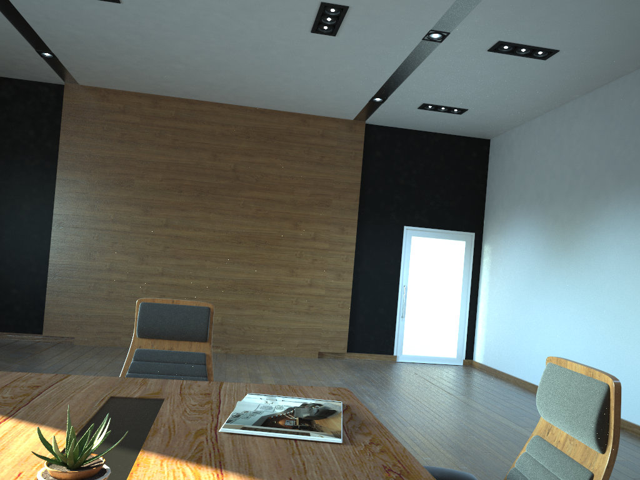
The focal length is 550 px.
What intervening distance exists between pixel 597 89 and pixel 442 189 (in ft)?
9.55

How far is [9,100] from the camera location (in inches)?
310

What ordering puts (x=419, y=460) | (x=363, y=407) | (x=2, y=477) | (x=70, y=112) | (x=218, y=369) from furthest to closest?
(x=70, y=112), (x=218, y=369), (x=419, y=460), (x=363, y=407), (x=2, y=477)

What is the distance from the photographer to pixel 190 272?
8194mm

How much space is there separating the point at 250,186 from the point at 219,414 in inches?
261

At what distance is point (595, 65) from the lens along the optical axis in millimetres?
5784

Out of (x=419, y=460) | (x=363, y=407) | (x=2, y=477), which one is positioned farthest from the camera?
(x=419, y=460)

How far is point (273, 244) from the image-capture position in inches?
330

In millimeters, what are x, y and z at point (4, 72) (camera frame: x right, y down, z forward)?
(-4367, -2670, 7668)

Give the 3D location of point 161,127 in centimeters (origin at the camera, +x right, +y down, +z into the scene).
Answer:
(-232, -202, 812)

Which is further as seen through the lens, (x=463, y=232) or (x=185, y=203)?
(x=463, y=232)

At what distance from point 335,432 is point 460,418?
401 centimetres

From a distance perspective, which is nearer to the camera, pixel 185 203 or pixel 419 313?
pixel 185 203

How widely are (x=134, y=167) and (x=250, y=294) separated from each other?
2.51m

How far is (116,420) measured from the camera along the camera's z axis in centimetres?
179

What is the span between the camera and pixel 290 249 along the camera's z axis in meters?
8.43

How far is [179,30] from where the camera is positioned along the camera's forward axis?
19.0 ft

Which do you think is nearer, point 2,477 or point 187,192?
point 2,477

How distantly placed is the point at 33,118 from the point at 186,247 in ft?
9.28

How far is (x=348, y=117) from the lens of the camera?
8449mm

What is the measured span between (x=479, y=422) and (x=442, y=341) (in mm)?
3649

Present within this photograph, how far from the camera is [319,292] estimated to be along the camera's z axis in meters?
8.51

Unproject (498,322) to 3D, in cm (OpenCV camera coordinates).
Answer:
(267, 86, 829)
